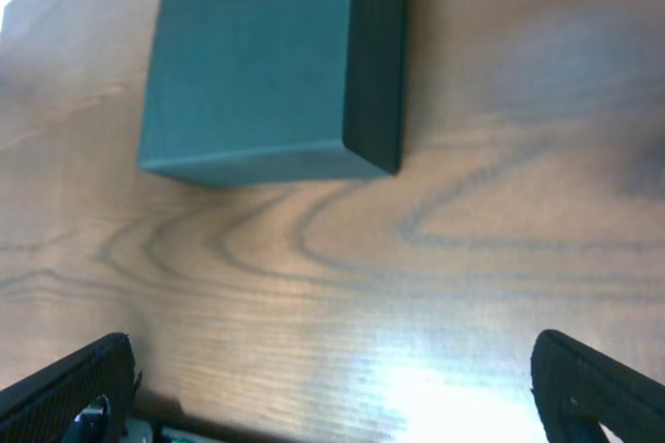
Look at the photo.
Left/right offset of the teal-black cardboard box located at [275, 87] with respect to the end effector? Round it.
3 centimetres left.
How far ahead of the fingertips is the teal-black cardboard box located at [275, 87], measured along the gripper's pointing direction? Round it.
~20 centimetres.
For alignment with the teal-black cardboard box located at [275, 87], how much vertical motion in the tool frame does the gripper need? Round it.
4 centimetres up.
